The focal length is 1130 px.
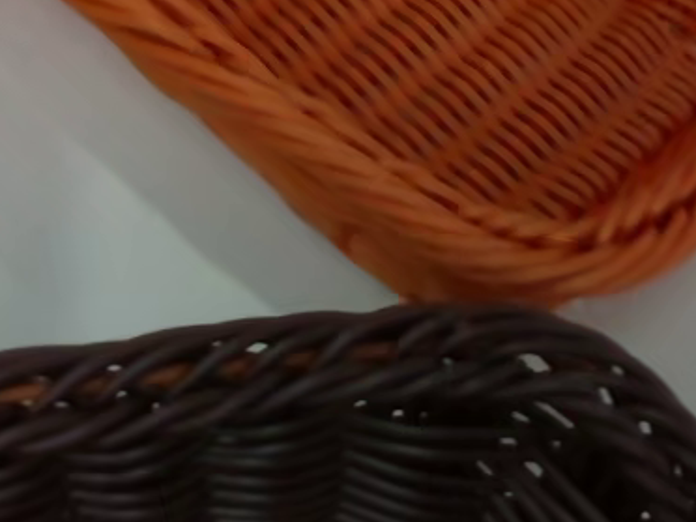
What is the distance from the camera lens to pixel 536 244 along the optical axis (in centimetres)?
20.4

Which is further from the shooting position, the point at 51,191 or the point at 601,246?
the point at 51,191

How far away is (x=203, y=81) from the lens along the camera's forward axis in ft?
0.724

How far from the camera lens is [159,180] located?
0.307 meters

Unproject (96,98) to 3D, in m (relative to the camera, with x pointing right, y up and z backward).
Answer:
(-0.068, 0.044, -0.319)

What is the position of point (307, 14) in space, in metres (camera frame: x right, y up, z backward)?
(-0.011, 0.070, -0.327)

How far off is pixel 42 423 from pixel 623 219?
0.351ft

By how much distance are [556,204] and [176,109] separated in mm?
108

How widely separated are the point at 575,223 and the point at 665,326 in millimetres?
110

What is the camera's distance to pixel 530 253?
7.95 inches

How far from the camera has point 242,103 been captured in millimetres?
217

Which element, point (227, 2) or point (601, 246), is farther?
point (227, 2)

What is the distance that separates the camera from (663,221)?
209mm

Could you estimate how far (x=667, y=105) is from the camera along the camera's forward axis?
1.076 ft

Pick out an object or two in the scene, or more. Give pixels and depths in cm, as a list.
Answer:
- orange basket [474,83]: 32.2 cm

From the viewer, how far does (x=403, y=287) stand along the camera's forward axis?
281 mm
